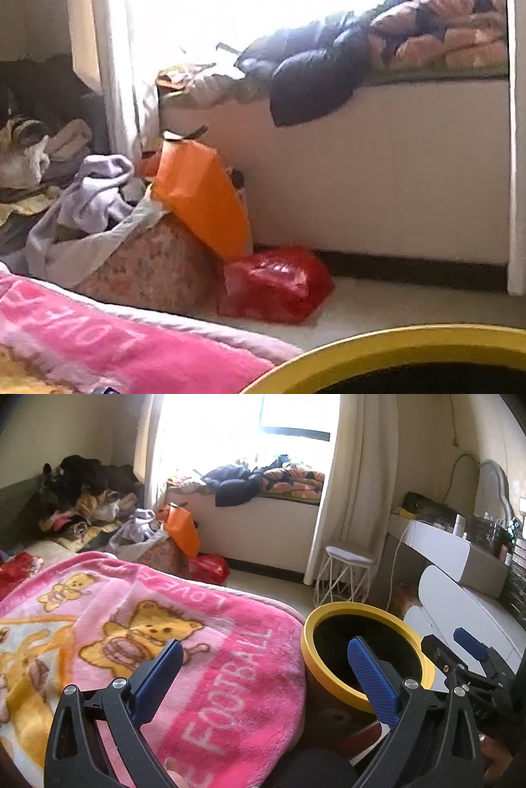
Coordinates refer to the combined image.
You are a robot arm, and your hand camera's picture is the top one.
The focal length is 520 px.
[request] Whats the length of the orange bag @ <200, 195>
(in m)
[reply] 0.42 metres.
